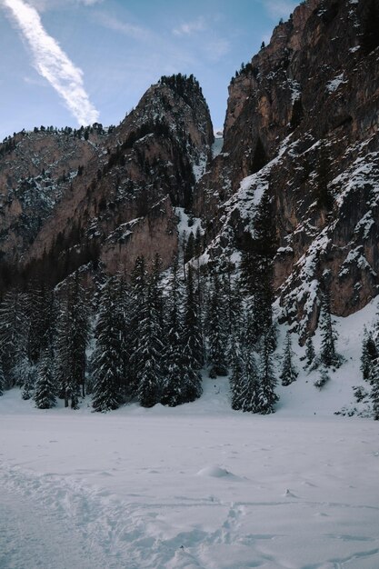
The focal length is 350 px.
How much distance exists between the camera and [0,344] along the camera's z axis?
4453cm

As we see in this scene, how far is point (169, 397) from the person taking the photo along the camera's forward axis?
35.4 metres

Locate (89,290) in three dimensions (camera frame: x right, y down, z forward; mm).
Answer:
(-22866, 1351, 79375)

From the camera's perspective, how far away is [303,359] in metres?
37.5

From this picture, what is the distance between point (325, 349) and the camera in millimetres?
34438

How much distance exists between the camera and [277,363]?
39.2m

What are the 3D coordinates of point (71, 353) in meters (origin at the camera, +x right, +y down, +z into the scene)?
(-13.27, 7.70, 38.97)

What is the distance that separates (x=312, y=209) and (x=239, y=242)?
20.2m

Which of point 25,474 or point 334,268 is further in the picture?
point 334,268

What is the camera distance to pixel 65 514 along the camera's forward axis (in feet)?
17.8

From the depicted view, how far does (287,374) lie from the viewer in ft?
118

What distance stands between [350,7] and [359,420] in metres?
76.1

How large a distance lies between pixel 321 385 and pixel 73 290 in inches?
1345

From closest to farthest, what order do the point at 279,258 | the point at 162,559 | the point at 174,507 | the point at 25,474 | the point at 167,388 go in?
the point at 162,559
the point at 174,507
the point at 25,474
the point at 167,388
the point at 279,258

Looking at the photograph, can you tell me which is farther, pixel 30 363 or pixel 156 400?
pixel 30 363

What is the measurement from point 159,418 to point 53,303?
108 ft

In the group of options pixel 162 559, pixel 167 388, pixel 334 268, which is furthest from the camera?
pixel 334 268

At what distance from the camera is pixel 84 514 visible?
5352 millimetres

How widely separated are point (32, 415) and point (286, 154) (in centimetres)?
5655

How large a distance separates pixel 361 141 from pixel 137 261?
1483 inches

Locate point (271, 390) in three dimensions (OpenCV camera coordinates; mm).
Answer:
(7377, 9548, 31297)

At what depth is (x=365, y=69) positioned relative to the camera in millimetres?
49250

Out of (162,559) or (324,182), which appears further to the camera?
(324,182)
